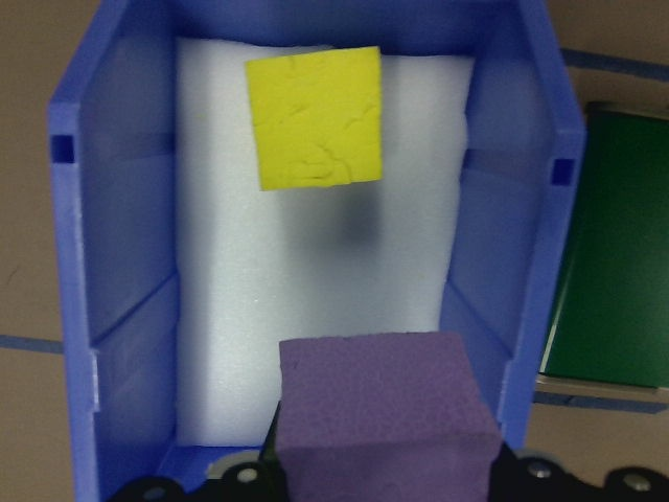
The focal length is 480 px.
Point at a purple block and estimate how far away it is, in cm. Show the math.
Location: (387, 420)
Edges: (279, 417), (491, 417)
Size in pixels = 491 − 279 = 212 px
Actual size ≈ 5.2 cm
Depth = focal length × actual size / size in pixels = 480 × 5.2 / 212 = 11.8 cm
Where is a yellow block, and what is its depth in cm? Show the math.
Location: (317, 99)
Edges: (311, 53), (328, 185)
Size in pixels = √((328 − 311)² + (185 − 53)²) = 133 px
Actual size ≈ 6.2 cm
Depth = focal length × actual size / size in pixels = 480 × 6.2 / 133 = 22.4 cm
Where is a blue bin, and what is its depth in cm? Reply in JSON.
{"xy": [112, 104], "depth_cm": 20.9}
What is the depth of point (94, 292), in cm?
21.2
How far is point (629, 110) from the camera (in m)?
0.25
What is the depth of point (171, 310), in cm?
29.8
